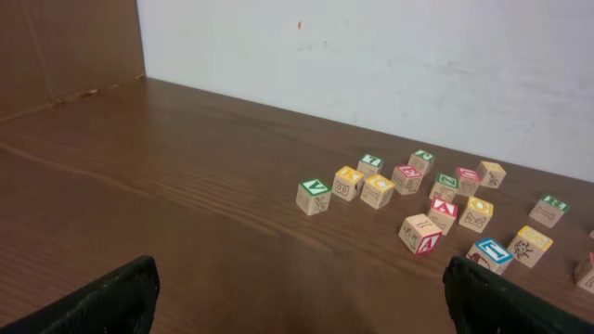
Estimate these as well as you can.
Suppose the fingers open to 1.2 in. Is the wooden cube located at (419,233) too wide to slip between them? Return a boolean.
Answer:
True
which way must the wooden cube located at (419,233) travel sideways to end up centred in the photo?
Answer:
Left.
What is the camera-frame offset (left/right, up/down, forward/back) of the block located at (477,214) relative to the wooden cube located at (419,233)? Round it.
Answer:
4 in right, then 0 in up, then 2 in forward.
